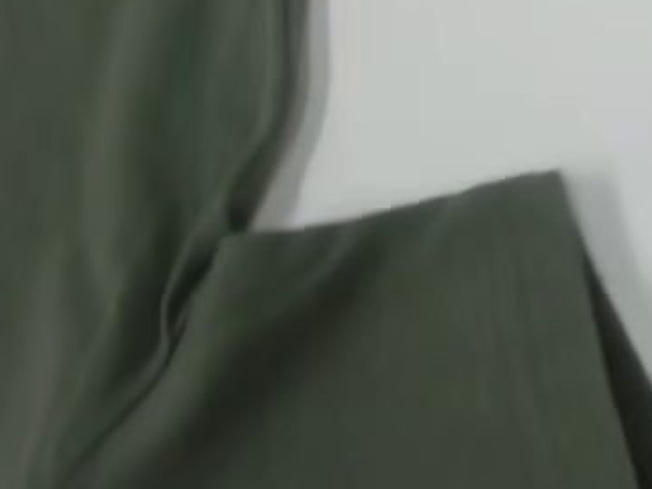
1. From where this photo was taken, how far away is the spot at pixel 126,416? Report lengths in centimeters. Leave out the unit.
25.2
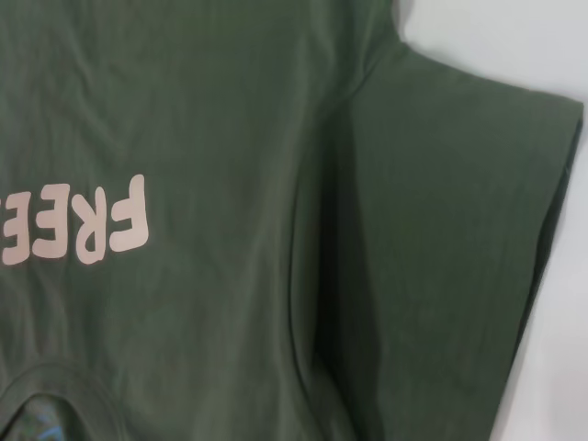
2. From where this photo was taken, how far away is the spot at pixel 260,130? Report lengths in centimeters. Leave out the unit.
31.4
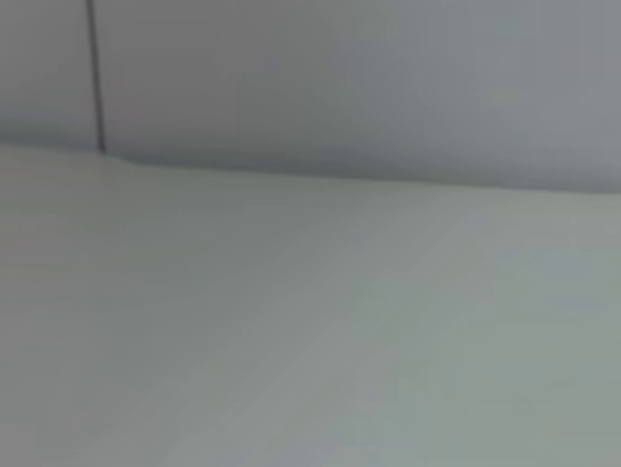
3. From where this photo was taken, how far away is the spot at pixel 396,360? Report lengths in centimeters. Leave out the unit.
61.2
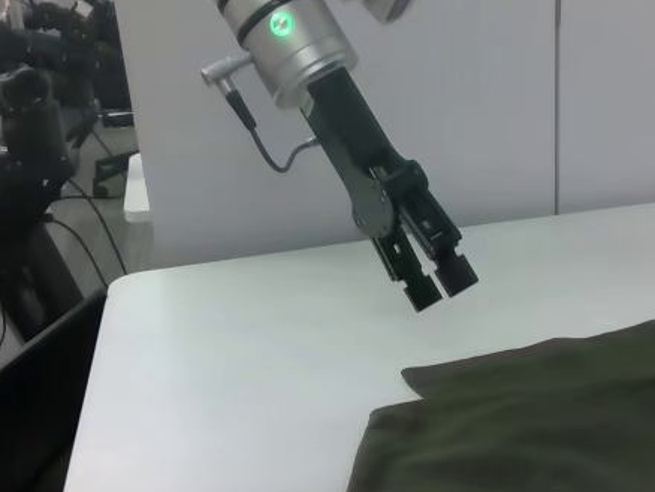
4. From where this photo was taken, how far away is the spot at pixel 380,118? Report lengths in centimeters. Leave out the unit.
85.5
